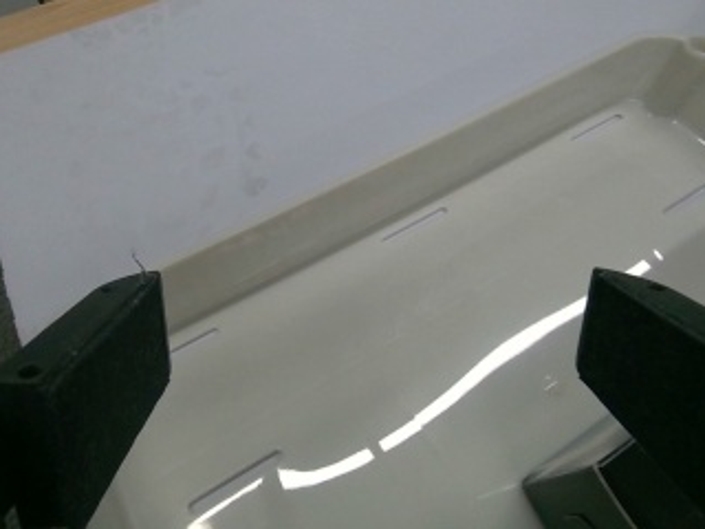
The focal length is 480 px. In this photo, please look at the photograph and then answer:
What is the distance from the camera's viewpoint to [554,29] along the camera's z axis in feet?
0.991

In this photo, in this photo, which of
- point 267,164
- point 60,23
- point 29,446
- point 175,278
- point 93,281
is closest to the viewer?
point 29,446

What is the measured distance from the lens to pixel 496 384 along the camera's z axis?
185 mm

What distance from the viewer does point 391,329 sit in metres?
0.196

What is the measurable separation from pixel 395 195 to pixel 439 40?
140 millimetres

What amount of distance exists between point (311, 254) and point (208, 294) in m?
0.047

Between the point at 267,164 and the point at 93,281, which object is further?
the point at 267,164

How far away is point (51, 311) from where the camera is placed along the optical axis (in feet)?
0.649

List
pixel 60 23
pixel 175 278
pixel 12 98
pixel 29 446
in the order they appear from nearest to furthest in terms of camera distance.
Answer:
pixel 29 446
pixel 175 278
pixel 12 98
pixel 60 23

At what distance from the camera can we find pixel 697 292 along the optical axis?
0.678ft

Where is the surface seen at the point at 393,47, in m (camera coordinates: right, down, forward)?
(0.024, -0.132, 0.293)

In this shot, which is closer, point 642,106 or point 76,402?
point 76,402

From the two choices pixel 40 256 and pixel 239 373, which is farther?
pixel 40 256

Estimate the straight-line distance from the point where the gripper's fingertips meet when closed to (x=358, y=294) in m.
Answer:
0.090

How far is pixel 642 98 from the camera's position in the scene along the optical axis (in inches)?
10.29

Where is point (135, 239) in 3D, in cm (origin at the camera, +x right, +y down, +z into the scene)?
(-10.2, -1.2, 21.9)

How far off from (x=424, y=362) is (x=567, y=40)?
228mm

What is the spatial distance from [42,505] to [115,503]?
118 mm

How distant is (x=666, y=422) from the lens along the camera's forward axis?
0.078m

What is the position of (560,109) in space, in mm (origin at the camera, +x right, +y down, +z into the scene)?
(102, -76, 241)

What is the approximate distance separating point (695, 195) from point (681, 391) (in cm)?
20.1

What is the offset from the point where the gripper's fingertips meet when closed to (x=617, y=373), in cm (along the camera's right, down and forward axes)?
(4.5, 1.2, -2.6)

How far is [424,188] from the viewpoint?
22.1 cm

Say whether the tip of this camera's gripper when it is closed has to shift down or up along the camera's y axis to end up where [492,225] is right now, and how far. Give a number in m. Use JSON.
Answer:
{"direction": "up", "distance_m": 0.025}

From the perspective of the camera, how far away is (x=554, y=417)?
179mm

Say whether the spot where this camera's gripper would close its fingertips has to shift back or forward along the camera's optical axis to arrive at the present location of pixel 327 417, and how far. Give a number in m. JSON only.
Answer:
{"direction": "forward", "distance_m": 0.064}

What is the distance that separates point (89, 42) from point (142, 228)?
0.160m
